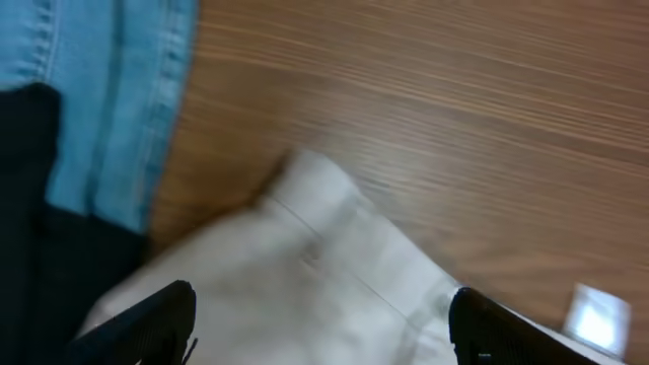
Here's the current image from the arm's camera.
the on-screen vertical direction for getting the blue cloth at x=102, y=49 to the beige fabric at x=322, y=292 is down
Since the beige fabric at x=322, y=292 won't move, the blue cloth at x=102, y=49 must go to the right in the image to meet it.
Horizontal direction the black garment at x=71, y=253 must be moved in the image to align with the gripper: right.
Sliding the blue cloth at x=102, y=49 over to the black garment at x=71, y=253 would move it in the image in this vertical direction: down.
